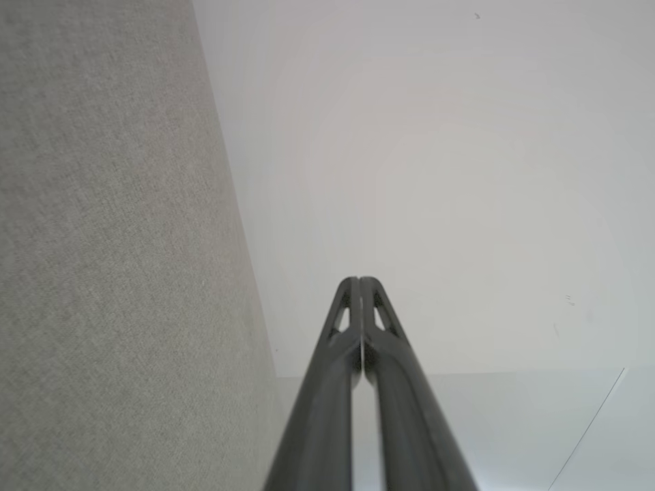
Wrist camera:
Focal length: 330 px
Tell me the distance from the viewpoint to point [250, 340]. 437 millimetres.
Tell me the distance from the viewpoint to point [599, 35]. 393 millimetres.
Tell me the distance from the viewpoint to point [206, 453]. 299 millimetres.
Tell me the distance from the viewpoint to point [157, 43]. 271 millimetres.
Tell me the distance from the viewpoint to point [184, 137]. 303 millimetres.
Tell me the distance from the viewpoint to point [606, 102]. 430 millimetres.
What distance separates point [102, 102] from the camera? 208 millimetres.
